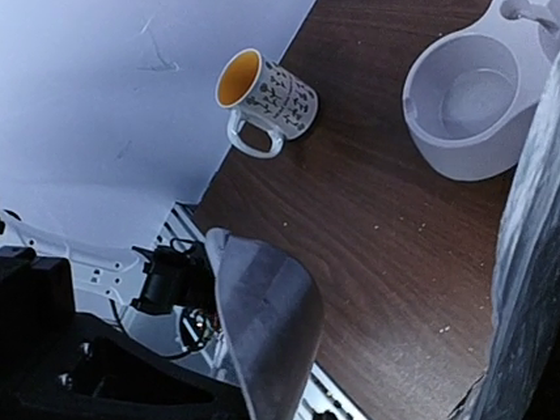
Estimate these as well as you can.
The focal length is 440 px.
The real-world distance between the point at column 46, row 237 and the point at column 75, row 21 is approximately 33 centimeters.
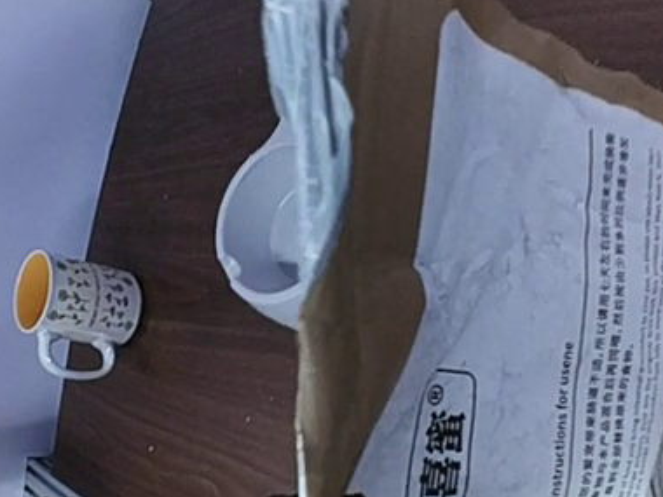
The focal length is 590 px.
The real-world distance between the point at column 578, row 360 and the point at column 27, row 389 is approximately 76 centimeters.
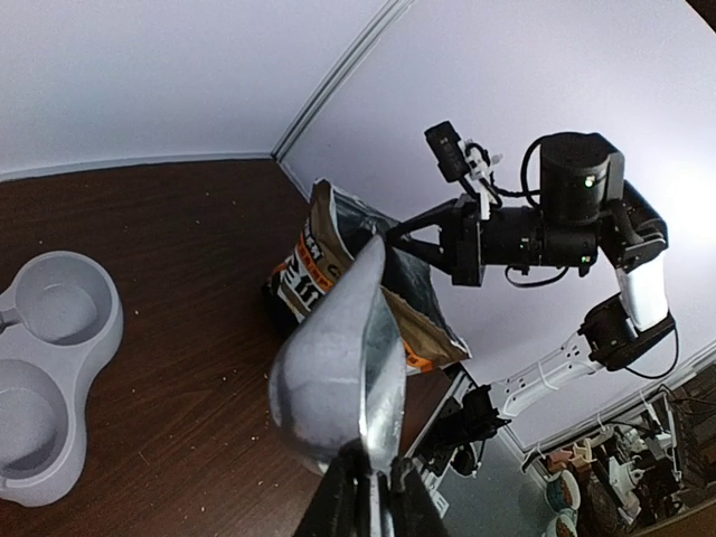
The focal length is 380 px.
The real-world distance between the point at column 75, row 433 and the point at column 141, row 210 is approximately 39 centimeters.
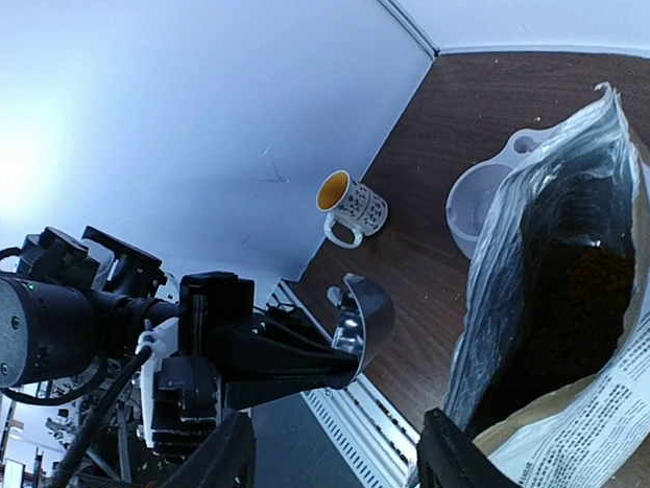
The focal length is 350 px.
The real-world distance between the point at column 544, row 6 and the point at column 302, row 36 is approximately 51 centimeters.
